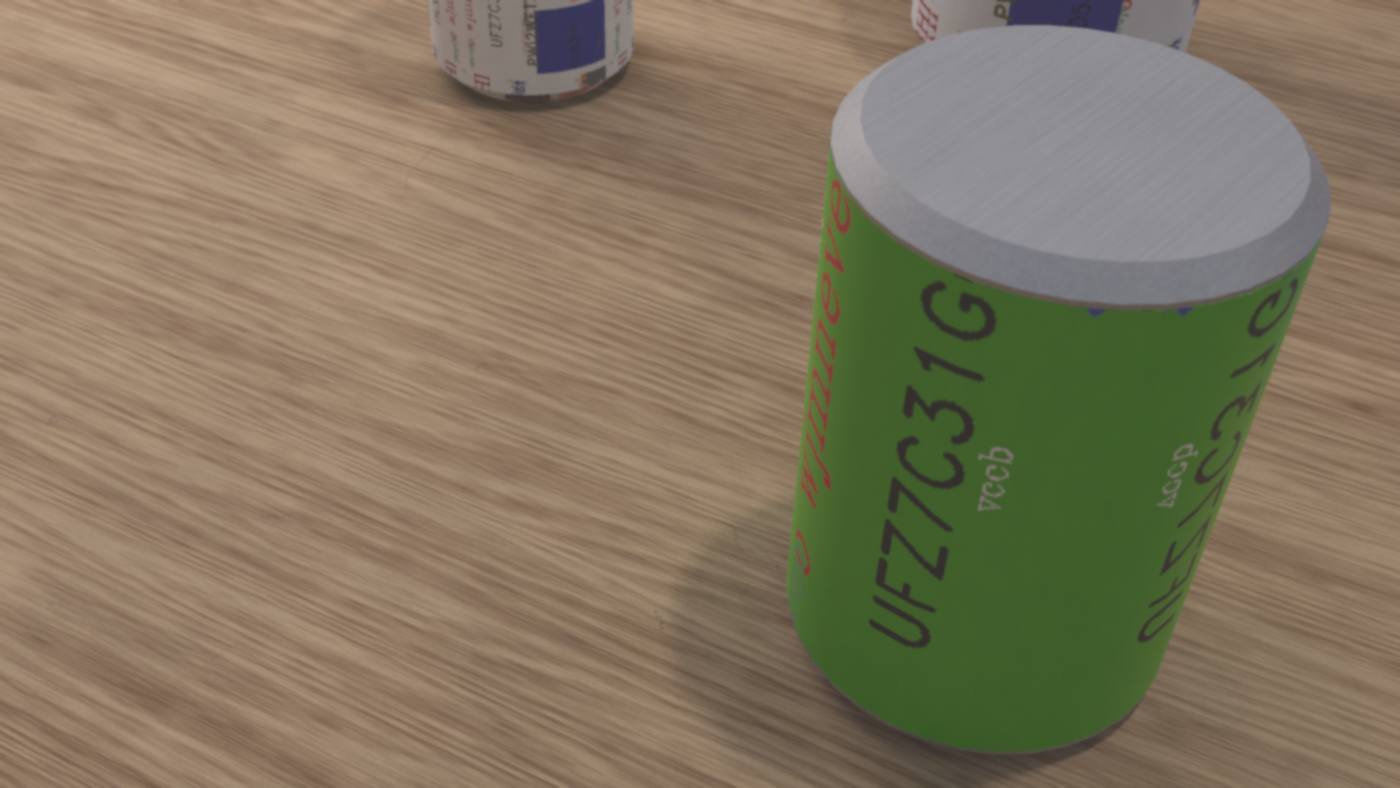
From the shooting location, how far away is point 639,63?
0.451m

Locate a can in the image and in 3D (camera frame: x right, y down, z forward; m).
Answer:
(1034, 372), at (0.046, -0.003, 0.202)

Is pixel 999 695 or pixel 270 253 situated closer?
pixel 999 695

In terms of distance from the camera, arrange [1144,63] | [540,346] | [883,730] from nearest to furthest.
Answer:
[1144,63] → [883,730] → [540,346]

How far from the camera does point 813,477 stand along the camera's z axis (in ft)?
0.825

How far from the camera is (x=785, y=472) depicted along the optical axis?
0.318 metres

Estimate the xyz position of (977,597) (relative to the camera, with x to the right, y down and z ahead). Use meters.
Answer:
(0.045, 0.033, 0.234)

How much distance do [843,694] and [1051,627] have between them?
48 mm

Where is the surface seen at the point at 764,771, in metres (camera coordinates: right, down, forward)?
(0.012, 0.068, 0.261)

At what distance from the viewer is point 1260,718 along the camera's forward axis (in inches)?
10.73

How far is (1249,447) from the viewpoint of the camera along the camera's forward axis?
0.328m

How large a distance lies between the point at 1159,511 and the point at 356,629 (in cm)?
15.2

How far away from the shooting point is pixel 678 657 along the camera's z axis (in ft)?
0.917

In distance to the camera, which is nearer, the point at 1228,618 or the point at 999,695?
the point at 999,695

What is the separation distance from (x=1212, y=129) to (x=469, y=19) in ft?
0.816

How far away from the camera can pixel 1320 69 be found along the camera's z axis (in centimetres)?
46.0

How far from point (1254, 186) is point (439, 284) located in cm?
21.4

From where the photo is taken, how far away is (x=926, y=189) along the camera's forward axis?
20.4cm
